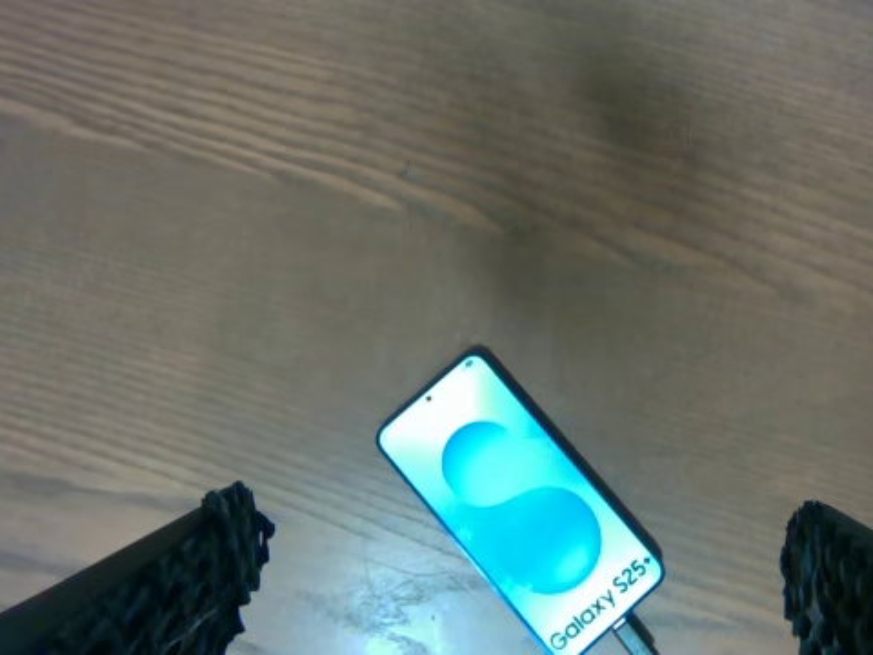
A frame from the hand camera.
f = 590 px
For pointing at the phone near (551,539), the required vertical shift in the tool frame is down.
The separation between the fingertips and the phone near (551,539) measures 22.7 centimeters.
